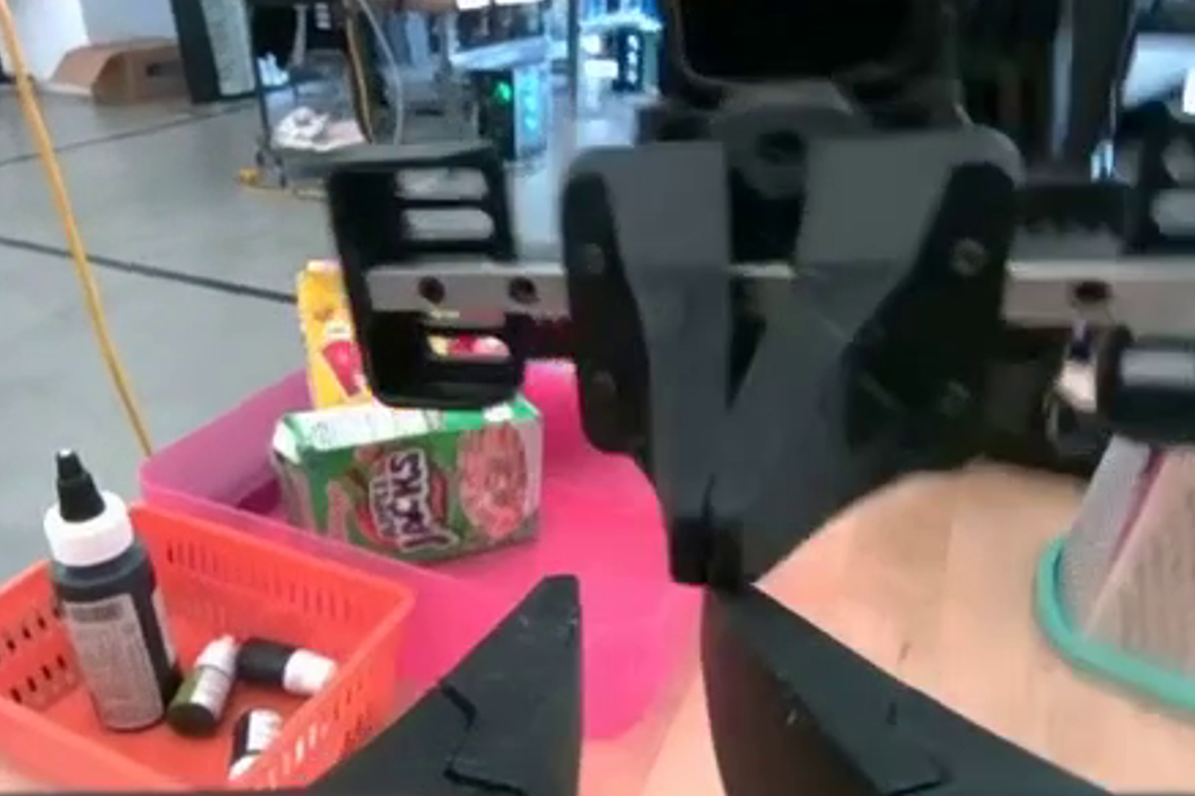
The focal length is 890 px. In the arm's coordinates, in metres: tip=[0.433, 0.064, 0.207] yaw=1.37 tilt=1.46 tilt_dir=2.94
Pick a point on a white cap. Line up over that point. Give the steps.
White cap: pixel (94, 540)
Spot straight below the gripper: (636, 603)
Offset right in the image: about -0.173 m
Offset up in the image: about 0.180 m
Image right, in the arm's axes = (cos(yaw), sin(yaw)) = (cos(1.37), sin(1.37)) = (0.199, 0.980)
Image up, in the arm's axes = (-sin(yaw), cos(yaw)) = (-0.980, 0.199)
Move = offset right * image right + offset up * image up = -0.173 * (0.199, 0.980) + 0.180 * (-0.980, 0.199) = (-0.211, -0.134) m
Target = tip + move = (0.433, 0.064) + (-0.211, -0.134) = (0.222, -0.070) m
Length of the move = sqrt((-0.211)^2 + (-0.134)^2) = 0.250 m
Lined up before the move (within 0.02 m)? 0.250 >= 0.02, so no
